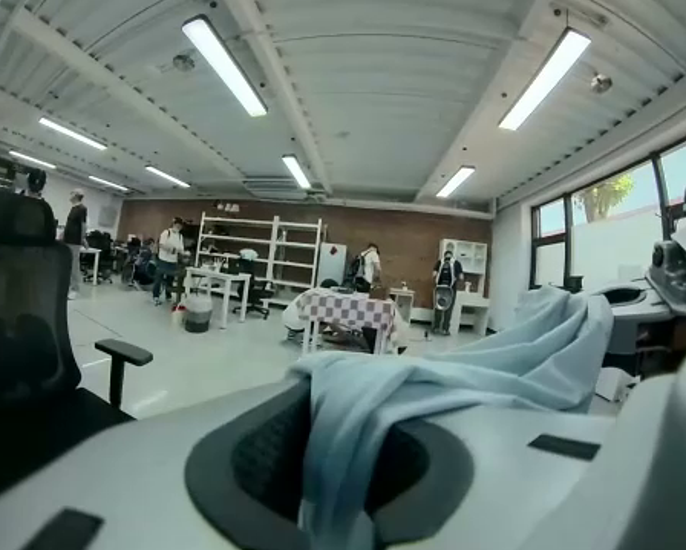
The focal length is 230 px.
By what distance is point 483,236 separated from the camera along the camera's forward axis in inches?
195.03

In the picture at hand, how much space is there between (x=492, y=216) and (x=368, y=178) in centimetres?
300.9

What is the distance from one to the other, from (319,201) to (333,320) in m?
3.56

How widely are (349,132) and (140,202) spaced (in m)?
5.74

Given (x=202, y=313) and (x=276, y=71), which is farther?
(x=202, y=313)

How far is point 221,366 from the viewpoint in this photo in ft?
6.18

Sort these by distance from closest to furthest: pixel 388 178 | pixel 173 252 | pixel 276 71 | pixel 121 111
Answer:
pixel 276 71
pixel 121 111
pixel 173 252
pixel 388 178

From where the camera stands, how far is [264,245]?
4879mm

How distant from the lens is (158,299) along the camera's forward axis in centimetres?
336.5

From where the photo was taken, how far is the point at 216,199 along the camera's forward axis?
183.55 inches

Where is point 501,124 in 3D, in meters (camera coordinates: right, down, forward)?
(1.587, -1.417, 1.782)

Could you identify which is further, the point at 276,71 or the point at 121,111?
the point at 121,111

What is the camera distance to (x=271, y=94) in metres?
2.06

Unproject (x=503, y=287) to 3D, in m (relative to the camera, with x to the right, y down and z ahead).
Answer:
(3.374, 0.301, 4.452)

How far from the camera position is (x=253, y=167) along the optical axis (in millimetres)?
4159

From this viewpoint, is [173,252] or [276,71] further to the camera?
[173,252]

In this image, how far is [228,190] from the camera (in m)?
4.70

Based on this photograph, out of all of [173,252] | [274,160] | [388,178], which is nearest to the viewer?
[173,252]

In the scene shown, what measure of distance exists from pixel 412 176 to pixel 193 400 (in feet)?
14.95

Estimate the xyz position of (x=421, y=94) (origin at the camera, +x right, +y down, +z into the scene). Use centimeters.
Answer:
(85.9, -183.6, 194.3)

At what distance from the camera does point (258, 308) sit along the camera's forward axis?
161.46 inches

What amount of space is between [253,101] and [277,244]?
321.0 centimetres

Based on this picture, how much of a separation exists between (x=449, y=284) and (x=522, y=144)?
250.9 centimetres
